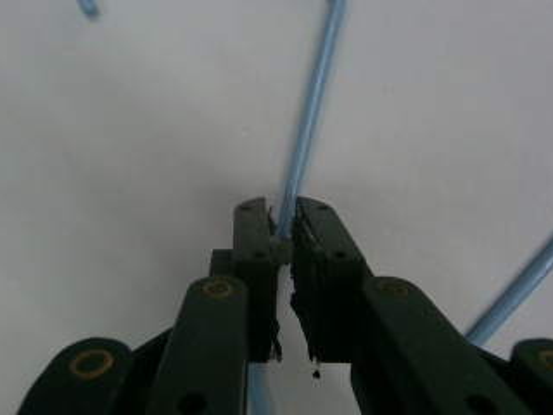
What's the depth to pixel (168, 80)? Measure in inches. Approx. 4.7 inches.
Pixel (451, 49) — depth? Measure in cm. Approx. 11.6 centimetres.
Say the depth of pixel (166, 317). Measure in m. Approx. 0.129 metres.
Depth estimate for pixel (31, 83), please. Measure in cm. Approx. 11.9 centimetres.
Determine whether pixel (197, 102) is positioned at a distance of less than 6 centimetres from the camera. No.
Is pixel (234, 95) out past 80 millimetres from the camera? Yes.
